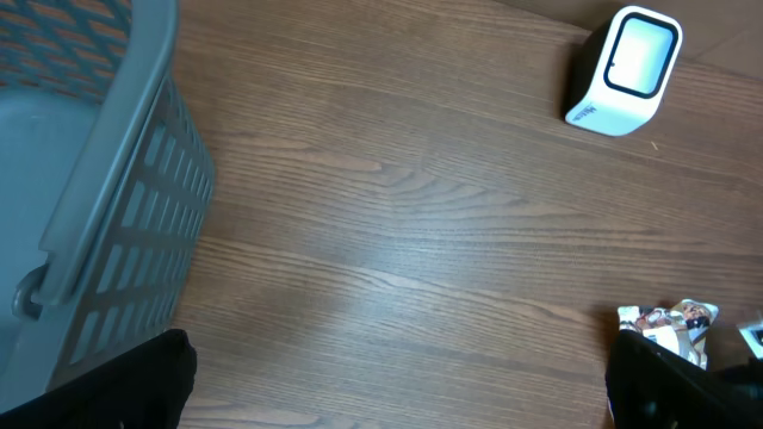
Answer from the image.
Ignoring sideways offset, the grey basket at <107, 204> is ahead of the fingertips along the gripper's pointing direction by 7.9 centimetres.
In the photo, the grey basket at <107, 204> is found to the left of the gripper.
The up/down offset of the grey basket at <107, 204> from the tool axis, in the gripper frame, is 0.4 centimetres up.
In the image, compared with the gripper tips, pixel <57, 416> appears lower.
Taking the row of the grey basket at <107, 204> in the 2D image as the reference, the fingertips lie below it.
